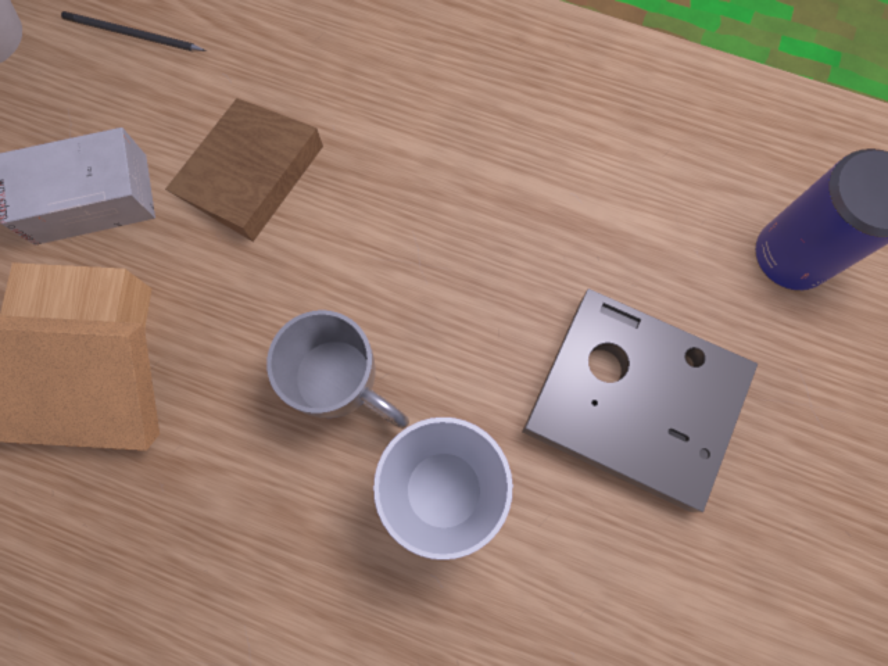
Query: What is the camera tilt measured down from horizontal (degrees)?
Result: 75
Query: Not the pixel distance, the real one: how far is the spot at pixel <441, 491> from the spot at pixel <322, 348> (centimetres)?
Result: 14.9
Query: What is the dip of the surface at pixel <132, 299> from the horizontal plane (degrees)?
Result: 90
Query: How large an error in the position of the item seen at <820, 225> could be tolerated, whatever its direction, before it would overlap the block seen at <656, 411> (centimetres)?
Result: 8.0
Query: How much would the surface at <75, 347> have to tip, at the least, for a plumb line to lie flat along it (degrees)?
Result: 52
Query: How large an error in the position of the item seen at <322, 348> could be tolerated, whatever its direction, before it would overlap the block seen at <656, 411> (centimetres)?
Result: 8.8
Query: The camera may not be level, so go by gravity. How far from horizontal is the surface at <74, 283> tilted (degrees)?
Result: 0
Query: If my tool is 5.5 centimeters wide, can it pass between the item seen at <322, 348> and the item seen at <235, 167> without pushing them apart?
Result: yes
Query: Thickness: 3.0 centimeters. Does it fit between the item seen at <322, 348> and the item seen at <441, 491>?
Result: no
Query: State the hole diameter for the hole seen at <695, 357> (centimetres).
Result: 1.7
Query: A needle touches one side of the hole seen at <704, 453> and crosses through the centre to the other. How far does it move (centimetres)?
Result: 0.8
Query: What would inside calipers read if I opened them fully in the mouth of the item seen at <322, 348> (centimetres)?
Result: 6.9
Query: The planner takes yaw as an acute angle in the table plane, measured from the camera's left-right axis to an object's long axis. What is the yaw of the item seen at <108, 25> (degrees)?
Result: 16
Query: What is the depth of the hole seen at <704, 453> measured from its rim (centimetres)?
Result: 0.5
